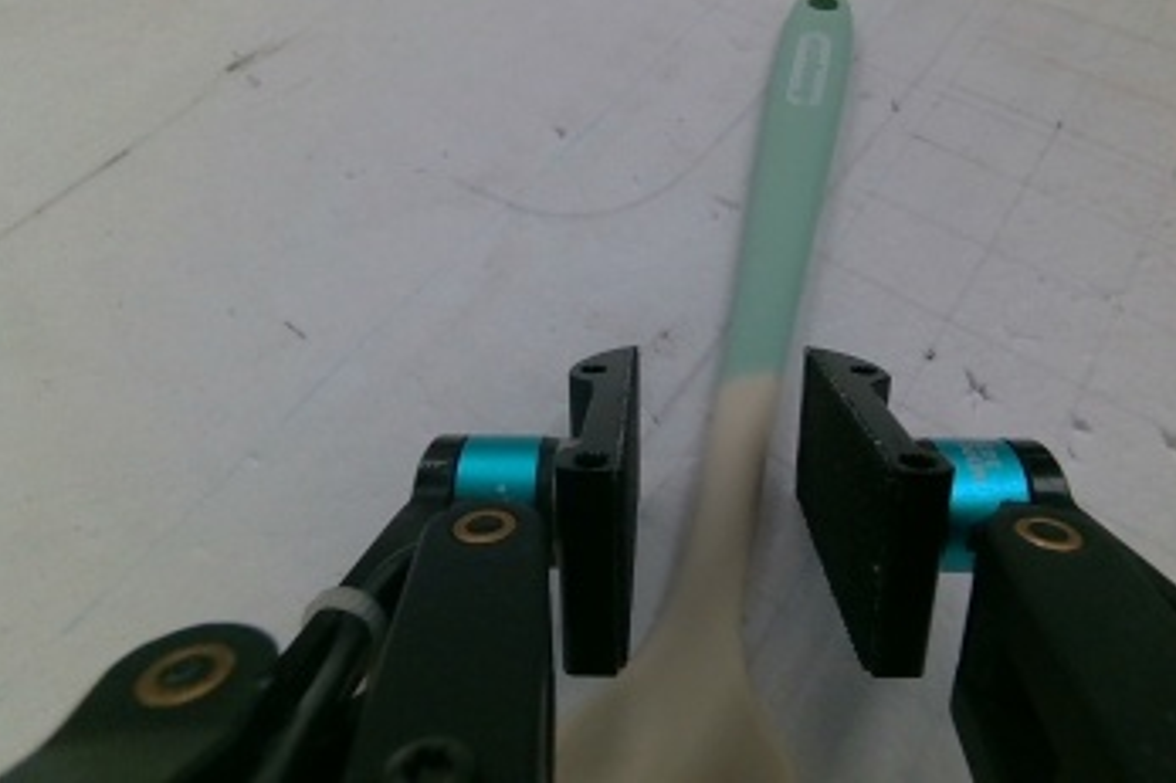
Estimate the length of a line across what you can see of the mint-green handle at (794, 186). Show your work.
Real size ≈ 1.3 cm
Opposite edges: (755, 178), (821, 193)
Apparent size = √((821 - 755)² + (193 - 178)²) = 68 px
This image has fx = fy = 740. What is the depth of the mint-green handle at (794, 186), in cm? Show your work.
Depth = focal length × real size / apparent size = 740 × 1.3 / 68 = 14.1 cm
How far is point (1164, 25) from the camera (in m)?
0.169
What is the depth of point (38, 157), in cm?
15.1
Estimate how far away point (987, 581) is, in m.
0.067
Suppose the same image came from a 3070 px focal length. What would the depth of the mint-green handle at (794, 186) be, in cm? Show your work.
Depth = focal length × real size / apparent size = 3070 × 1.3 / 68 = 58.7 cm
